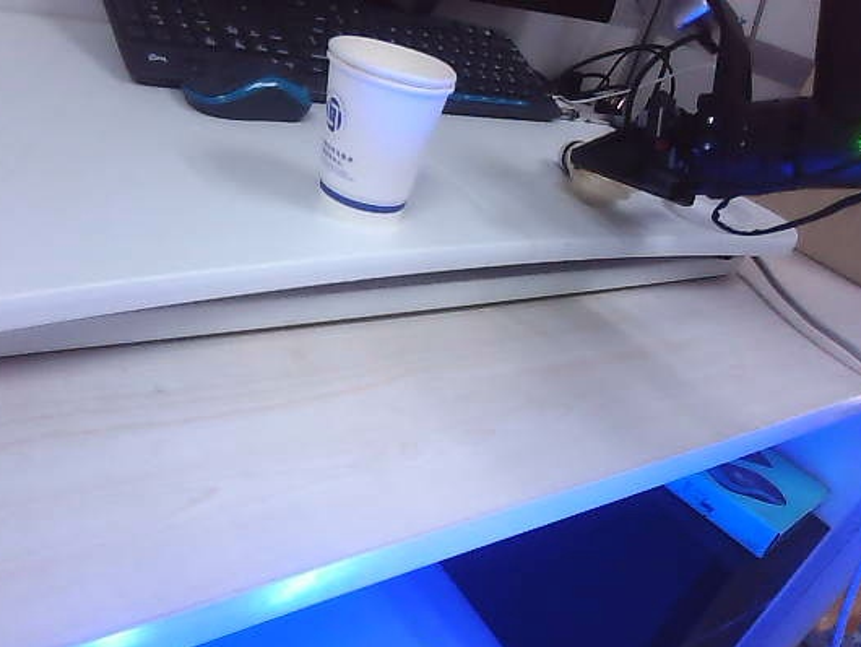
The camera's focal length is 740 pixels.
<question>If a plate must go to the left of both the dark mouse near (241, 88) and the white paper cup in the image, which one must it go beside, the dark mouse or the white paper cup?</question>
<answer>The dark mouse.</answer>
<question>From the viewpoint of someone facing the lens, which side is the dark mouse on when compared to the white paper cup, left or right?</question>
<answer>Right.</answer>
